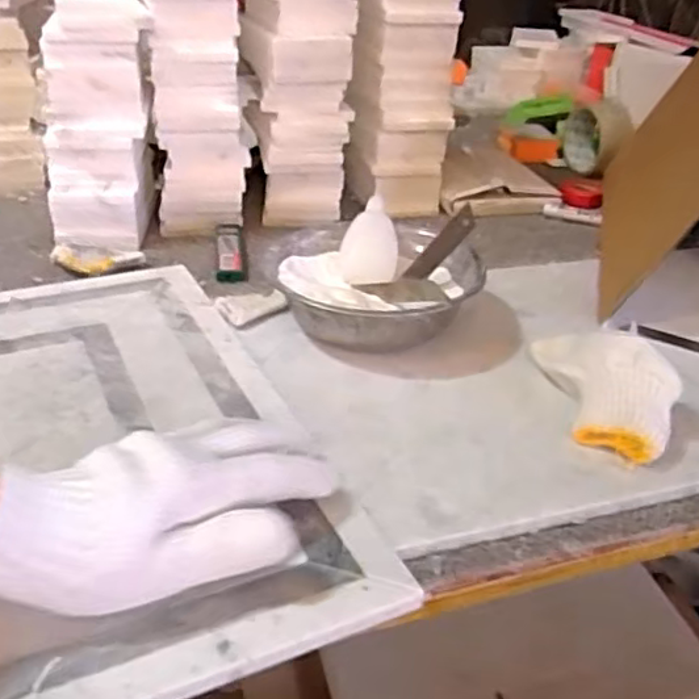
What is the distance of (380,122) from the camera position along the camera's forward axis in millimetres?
793

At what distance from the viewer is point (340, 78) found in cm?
73.5

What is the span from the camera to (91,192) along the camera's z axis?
27.78 inches

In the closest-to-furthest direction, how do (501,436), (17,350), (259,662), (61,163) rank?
(259,662) → (501,436) → (17,350) → (61,163)

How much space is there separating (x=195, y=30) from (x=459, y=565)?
521 mm

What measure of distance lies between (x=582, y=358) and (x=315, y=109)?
38.9 centimetres

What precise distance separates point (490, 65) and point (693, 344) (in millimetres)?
883

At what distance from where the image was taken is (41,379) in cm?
50.7

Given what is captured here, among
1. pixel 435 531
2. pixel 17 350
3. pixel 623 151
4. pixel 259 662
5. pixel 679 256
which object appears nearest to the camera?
pixel 259 662

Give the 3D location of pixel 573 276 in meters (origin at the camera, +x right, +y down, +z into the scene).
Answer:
(0.209, -0.068, 0.719)

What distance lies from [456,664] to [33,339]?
53.0 centimetres

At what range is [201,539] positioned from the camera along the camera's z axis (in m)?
0.34

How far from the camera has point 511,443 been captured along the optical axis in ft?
1.57

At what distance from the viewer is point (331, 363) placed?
1.827 ft

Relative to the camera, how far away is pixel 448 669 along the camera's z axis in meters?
0.79

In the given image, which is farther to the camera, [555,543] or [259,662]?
[555,543]

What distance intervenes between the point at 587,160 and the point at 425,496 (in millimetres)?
743

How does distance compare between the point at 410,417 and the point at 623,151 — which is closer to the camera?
the point at 410,417

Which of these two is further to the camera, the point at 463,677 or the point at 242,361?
the point at 463,677

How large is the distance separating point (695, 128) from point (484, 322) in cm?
38.6

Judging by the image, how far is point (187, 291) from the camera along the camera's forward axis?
633mm

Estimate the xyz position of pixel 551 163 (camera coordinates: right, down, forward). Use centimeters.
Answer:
(26.8, -24.7, 102.4)

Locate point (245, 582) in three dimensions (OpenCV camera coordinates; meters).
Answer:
(-0.048, 0.108, 0.363)
